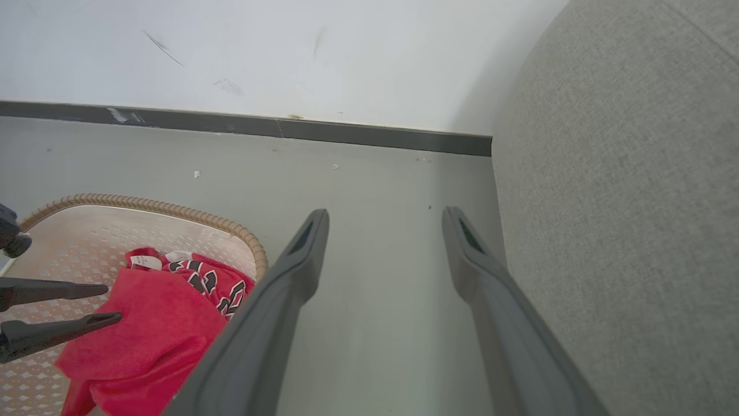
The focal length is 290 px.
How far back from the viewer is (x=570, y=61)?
0.722 ft

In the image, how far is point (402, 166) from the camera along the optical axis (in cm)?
52.9

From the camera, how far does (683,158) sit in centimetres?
12.7

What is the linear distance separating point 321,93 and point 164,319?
1.243ft

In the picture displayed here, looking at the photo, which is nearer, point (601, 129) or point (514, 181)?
point (601, 129)

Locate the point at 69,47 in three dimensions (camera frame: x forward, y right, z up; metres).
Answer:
(0.461, -0.514, 0.269)

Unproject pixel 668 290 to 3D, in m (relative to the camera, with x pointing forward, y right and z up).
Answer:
(0.121, 0.132, -0.038)

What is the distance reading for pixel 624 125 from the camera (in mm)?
161

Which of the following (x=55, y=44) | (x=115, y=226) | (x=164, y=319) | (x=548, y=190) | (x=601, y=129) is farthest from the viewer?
(x=55, y=44)

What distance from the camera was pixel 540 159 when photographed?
0.242 metres

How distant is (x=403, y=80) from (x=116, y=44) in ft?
1.538

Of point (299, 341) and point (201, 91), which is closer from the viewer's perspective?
point (299, 341)

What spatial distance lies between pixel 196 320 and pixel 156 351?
40 mm

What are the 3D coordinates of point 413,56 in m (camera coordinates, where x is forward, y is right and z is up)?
(0.399, 0.061, 0.206)

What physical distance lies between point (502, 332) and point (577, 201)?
0.167 meters

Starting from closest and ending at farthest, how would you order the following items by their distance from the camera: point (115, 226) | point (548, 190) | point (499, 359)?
1. point (499, 359)
2. point (548, 190)
3. point (115, 226)

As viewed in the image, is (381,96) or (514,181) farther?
(381,96)

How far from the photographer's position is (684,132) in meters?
0.129

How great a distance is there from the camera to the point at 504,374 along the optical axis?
0.058 metres

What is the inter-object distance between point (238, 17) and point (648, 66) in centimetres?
44.6

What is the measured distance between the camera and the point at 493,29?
0.352m

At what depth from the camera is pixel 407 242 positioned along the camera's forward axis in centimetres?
44.5

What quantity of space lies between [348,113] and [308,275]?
454 millimetres
